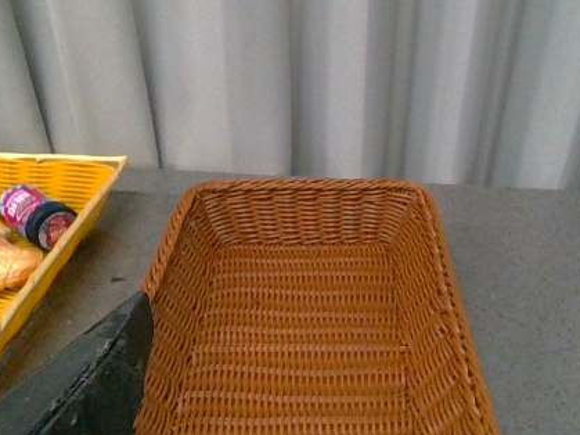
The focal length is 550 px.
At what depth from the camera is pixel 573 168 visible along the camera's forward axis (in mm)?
661

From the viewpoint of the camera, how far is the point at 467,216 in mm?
623

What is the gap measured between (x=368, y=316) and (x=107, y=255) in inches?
11.00

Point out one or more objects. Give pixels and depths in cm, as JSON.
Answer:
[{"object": "basket", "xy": [296, 358], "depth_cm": 44.0}]

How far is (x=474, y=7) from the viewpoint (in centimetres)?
56.4

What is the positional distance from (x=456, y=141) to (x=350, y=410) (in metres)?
0.379

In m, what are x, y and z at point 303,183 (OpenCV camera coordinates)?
(0.014, -0.034, 0.550)

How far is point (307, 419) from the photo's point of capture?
1.292 feet

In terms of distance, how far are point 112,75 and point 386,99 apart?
32.6cm

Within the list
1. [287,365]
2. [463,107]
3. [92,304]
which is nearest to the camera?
[287,365]

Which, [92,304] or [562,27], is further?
[562,27]

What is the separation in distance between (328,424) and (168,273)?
0.172 metres

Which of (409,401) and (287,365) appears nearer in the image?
(409,401)

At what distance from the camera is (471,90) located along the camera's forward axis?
619 millimetres

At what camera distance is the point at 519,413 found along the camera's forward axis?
0.402m

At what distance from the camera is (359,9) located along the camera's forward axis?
22.78 inches

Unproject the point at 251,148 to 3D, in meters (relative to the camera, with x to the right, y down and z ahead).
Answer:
(-0.048, -0.087, 0.693)

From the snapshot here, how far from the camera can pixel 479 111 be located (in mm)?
643
